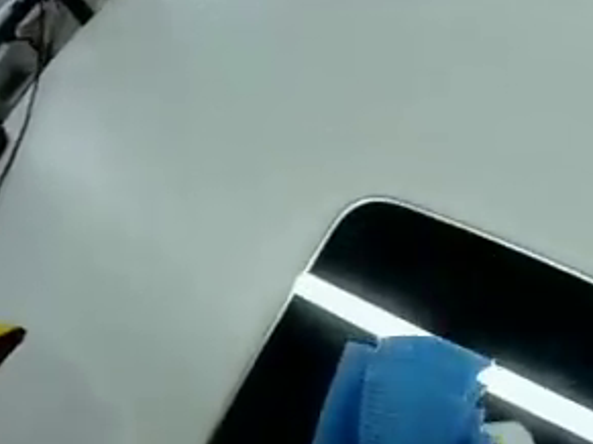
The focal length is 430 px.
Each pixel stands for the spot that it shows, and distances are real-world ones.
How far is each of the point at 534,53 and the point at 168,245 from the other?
0.216 metres

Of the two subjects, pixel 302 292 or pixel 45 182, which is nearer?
pixel 302 292

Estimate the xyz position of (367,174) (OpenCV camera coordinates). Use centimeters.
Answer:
(3.1, -2.2, 18.9)

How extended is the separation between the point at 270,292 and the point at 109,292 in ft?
0.339

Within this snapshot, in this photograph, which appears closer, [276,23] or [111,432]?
[111,432]

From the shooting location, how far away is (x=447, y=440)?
3.69 inches

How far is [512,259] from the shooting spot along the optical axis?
0.452 feet

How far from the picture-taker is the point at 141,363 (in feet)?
0.618

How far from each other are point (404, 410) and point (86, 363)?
18.0cm

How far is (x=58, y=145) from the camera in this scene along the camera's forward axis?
1.144 feet

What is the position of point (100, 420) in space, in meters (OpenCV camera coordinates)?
(-0.103, 0.091, 0.184)

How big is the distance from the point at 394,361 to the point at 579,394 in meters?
0.066

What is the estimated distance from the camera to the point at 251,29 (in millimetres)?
301

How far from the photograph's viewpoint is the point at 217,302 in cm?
18.6

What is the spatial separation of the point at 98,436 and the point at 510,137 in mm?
240

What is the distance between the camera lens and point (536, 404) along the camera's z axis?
0.363 feet

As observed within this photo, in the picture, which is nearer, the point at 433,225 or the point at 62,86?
the point at 433,225

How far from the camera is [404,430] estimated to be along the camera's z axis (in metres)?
0.095

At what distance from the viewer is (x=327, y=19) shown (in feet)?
0.889

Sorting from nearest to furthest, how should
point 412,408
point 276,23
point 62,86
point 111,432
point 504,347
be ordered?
1. point 412,408
2. point 504,347
3. point 111,432
4. point 276,23
5. point 62,86

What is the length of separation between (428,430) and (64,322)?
22.0cm

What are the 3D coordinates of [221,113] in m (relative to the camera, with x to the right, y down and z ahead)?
(-0.047, -0.067, 0.256)

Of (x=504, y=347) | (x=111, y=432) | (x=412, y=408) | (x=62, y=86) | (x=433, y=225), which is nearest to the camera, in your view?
(x=412, y=408)
